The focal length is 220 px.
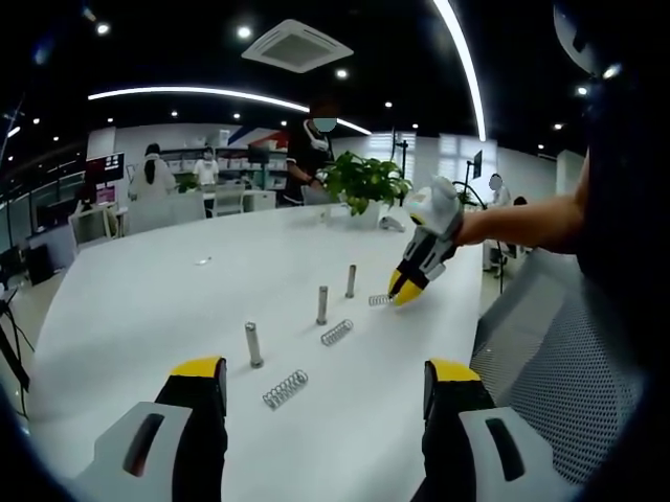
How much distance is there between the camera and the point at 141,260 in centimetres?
46.0

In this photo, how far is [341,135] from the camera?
16.789 ft

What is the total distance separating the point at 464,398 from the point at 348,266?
466mm

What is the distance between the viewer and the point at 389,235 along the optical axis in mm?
867

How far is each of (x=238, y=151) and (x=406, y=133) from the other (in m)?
3.887

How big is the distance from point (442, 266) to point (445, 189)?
0.363ft

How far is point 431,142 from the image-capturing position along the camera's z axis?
408.1cm

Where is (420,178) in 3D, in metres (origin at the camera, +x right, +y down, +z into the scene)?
(1.986, -1.834, 4.452)

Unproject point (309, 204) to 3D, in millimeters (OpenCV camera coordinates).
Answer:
(-165, -412, 1604)

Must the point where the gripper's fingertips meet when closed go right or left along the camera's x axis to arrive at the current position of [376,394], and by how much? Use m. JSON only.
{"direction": "right", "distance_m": 0.043}

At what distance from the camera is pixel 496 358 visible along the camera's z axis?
0.227m

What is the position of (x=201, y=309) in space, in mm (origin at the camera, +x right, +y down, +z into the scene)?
(-212, 80, 311)

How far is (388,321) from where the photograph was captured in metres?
0.325

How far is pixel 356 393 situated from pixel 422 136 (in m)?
5.317

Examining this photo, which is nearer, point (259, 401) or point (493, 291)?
point (259, 401)

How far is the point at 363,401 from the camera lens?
18.9 cm

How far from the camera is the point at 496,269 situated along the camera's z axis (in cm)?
277.6

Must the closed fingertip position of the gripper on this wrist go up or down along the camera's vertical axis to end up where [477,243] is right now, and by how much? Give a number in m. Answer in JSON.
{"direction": "up", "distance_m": 0.086}

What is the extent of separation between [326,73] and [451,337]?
4154 millimetres

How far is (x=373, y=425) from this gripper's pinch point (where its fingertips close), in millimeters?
111

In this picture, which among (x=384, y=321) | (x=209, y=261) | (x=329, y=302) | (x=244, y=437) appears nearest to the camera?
(x=244, y=437)

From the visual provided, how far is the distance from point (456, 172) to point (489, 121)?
1416mm

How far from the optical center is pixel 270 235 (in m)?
0.761

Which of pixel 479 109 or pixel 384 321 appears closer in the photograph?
pixel 384 321

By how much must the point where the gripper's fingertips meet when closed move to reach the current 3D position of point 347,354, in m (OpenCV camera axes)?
(0.015, 0.057, 0.141)

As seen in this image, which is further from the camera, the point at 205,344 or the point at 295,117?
the point at 295,117

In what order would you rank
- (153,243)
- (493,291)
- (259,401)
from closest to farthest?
(259,401)
(153,243)
(493,291)
